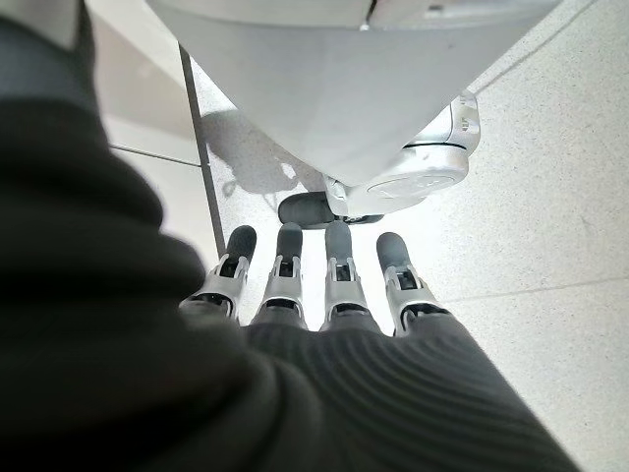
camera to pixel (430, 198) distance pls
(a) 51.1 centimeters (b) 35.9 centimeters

(a)

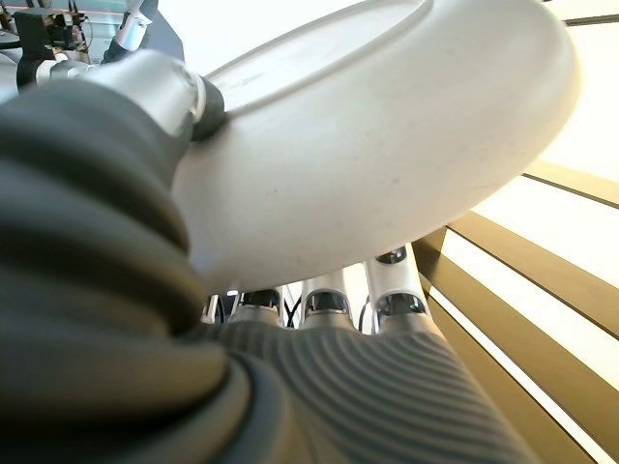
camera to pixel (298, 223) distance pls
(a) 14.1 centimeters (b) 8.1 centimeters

(b)

